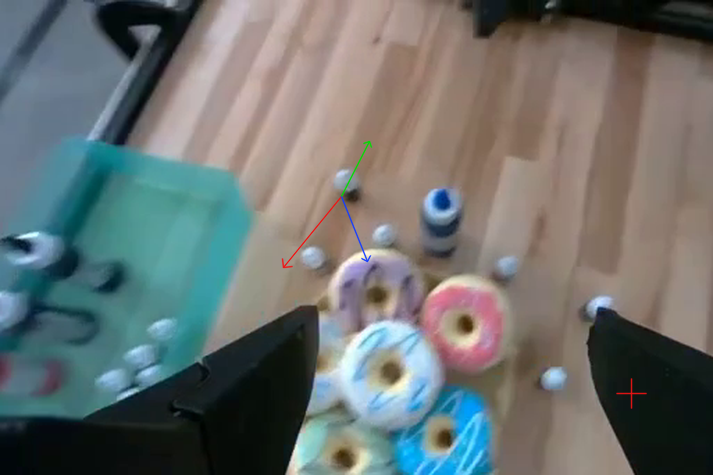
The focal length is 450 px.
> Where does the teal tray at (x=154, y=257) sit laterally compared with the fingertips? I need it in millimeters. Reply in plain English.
Looks like 277 mm to the left.
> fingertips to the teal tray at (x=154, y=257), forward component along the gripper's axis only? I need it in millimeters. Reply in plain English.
Roughly 322 mm ahead of the tips.
